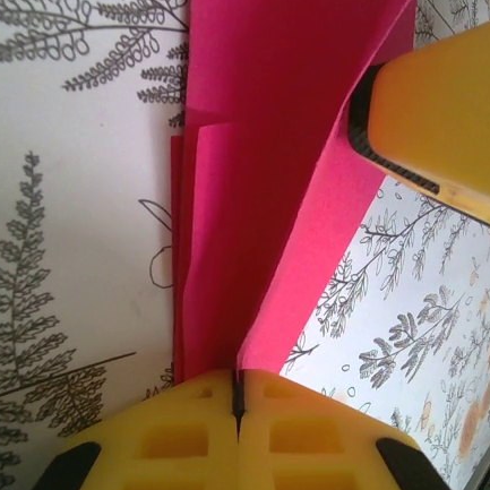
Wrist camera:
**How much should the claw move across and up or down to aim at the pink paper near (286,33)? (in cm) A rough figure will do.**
1 right, 7 up

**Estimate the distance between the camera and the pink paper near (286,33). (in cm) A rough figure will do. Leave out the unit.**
8

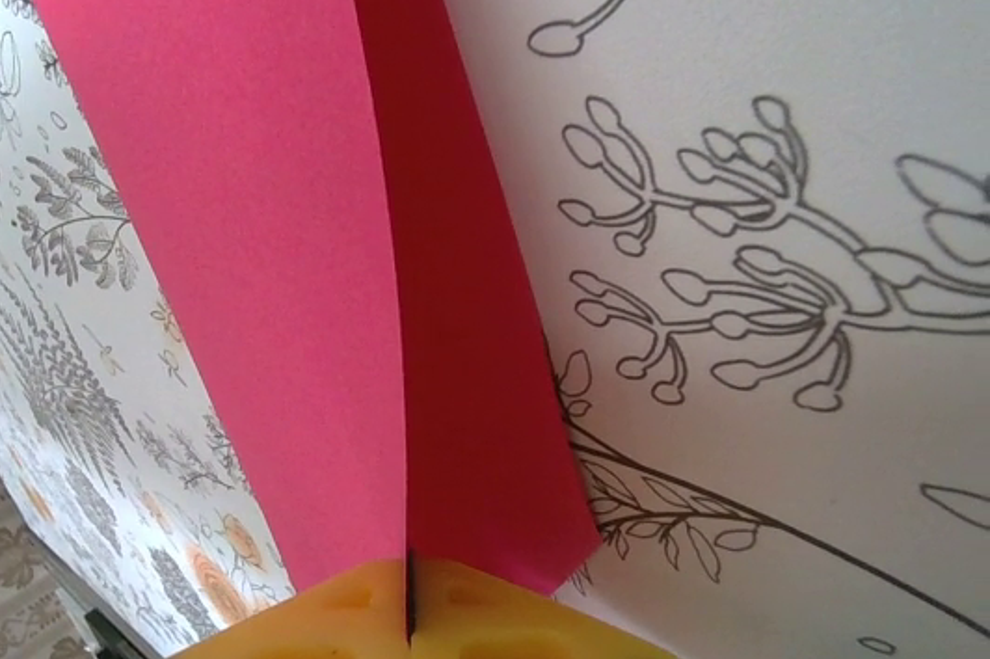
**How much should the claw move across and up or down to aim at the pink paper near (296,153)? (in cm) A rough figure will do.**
1 left, 5 up

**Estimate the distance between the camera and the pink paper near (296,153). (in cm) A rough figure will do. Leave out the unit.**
9

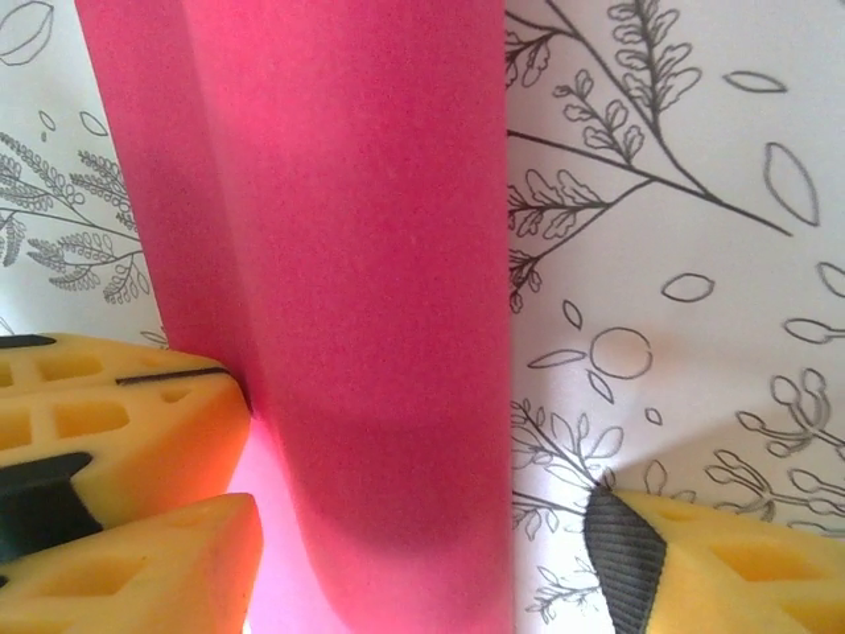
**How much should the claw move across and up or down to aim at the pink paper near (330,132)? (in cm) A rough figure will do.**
1 left, 7 up

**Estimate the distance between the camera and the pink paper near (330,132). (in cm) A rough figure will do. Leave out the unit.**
6

